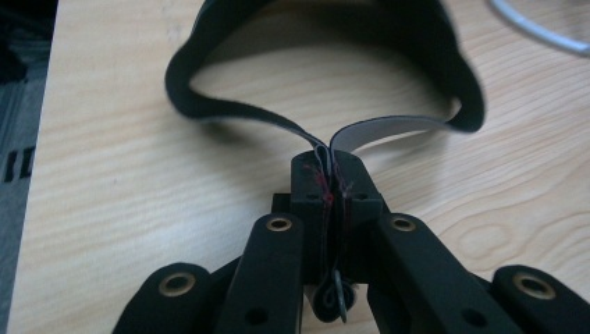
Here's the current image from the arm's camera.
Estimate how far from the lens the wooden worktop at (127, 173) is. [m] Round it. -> 0.15 meters
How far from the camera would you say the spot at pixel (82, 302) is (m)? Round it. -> 0.12 meters
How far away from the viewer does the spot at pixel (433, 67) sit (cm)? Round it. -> 19 centimeters
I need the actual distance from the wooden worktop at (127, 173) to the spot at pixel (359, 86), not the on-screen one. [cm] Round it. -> 14 centimeters
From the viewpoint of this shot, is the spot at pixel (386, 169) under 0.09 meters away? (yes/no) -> No
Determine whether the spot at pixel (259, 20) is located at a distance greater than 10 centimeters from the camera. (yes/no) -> Yes
